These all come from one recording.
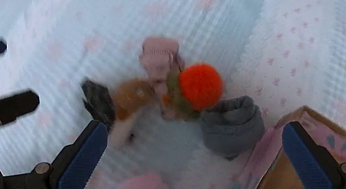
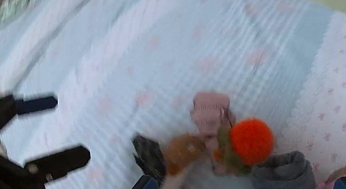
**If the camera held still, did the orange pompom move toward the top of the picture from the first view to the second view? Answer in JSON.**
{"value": "no"}

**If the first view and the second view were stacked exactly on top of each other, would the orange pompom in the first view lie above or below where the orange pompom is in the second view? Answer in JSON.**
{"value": "above"}

